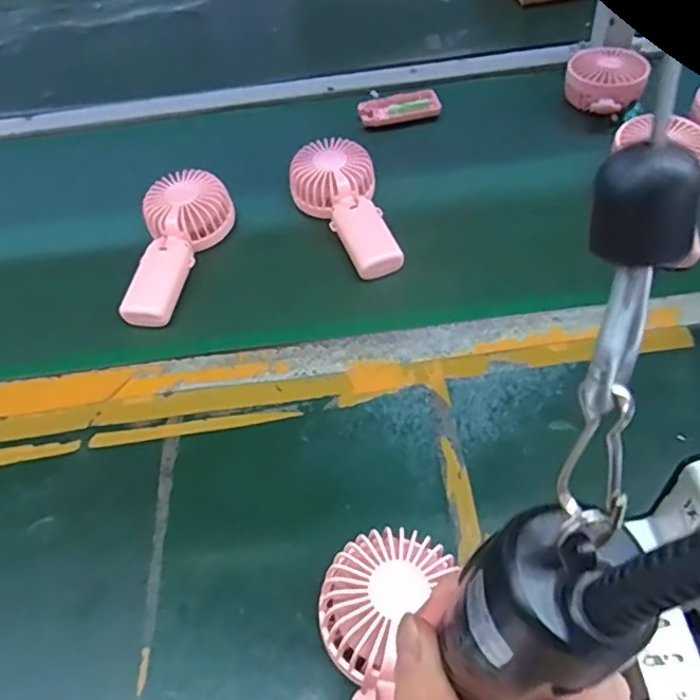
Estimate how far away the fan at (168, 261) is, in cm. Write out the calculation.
Opposite edges: (214, 174), (119, 315)
Actual size ~ 16.6 cm
Apparent size = sqrt((214 - 119)**2 + (315 - 174)**2) = 170 px
Focal length ~ 610 px
Depth = focal length * actual size / apparent size = 610 * 16.6 / 170 = 59.6 cm
